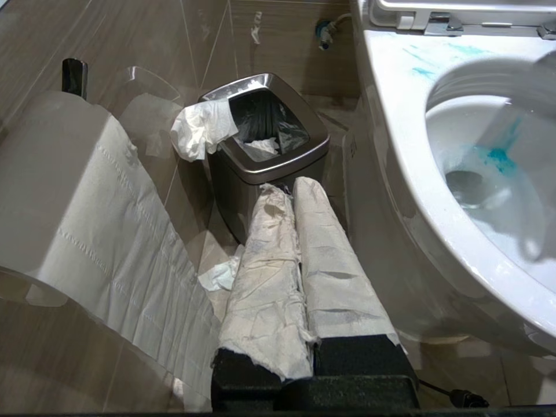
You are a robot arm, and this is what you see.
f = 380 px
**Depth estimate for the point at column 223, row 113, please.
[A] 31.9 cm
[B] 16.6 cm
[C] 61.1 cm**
[C] 61.1 cm

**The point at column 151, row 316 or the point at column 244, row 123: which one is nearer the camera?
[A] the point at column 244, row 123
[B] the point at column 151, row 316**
[B] the point at column 151, row 316

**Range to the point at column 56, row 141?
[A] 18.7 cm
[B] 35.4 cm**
[A] 18.7 cm

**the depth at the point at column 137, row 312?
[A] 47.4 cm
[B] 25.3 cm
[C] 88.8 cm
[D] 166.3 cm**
[B] 25.3 cm

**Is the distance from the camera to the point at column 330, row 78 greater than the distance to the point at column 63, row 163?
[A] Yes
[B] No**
[A] Yes

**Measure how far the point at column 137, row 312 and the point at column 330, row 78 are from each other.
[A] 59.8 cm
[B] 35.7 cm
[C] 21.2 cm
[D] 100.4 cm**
[D] 100.4 cm

